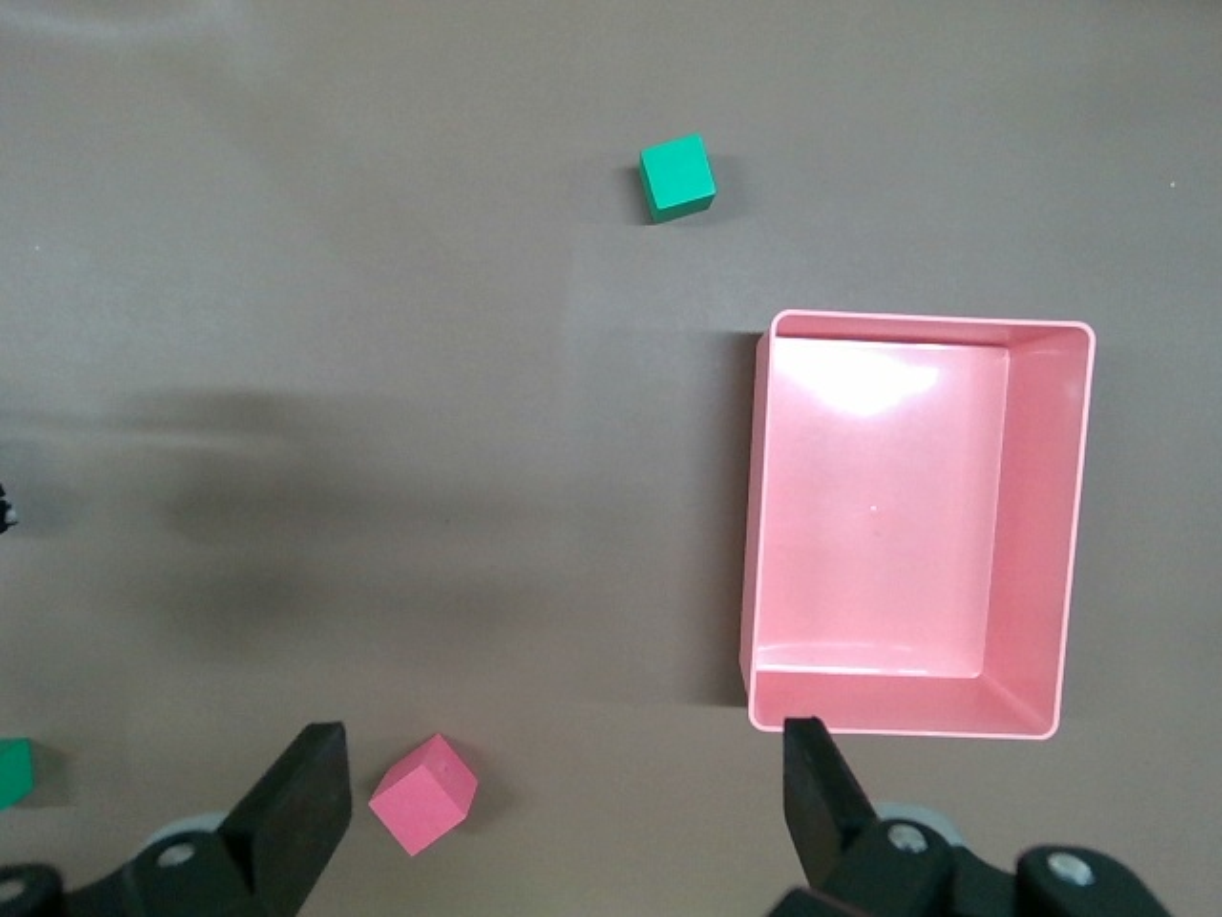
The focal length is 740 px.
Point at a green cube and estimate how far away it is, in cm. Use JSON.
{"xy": [676, 172], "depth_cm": 57.8}
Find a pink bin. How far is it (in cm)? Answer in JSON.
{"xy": [919, 444], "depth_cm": 64.6}
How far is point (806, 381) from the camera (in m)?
0.641
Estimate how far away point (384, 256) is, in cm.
63.2
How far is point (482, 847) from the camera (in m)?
0.682
